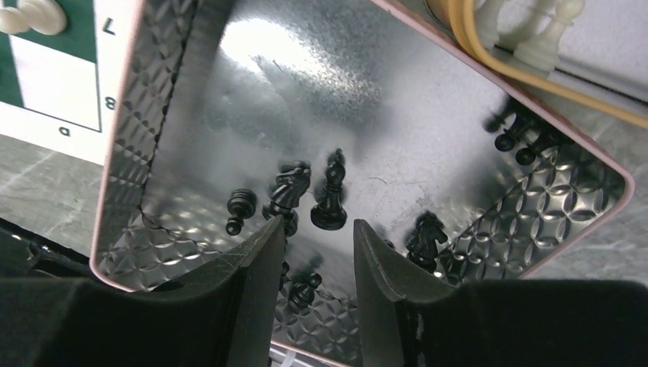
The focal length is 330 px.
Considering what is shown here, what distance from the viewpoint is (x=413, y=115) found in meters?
0.153

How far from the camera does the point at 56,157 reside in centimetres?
18.2

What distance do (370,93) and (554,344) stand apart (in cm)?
13.1

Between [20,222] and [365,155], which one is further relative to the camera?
[20,222]

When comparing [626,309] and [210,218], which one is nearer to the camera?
[626,309]

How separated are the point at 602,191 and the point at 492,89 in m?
0.058

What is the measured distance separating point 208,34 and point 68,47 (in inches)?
2.61

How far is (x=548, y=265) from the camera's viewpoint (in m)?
0.208

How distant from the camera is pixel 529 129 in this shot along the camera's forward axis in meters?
0.144

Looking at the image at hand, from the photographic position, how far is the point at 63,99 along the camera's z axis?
0.160m

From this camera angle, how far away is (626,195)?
116mm

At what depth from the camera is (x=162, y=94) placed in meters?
0.144

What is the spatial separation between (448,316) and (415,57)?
0.124m

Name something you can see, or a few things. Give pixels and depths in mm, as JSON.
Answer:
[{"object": "loose black chessmen", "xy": [330, 195], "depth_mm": 170}]

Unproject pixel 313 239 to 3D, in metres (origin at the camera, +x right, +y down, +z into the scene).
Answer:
(-0.010, 0.035, 0.204)

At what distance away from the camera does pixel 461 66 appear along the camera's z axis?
13.9cm

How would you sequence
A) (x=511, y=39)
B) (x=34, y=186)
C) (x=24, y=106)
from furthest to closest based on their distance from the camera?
(x=34, y=186)
(x=24, y=106)
(x=511, y=39)

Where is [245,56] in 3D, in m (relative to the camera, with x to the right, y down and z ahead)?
(-0.036, -0.054, 0.142)
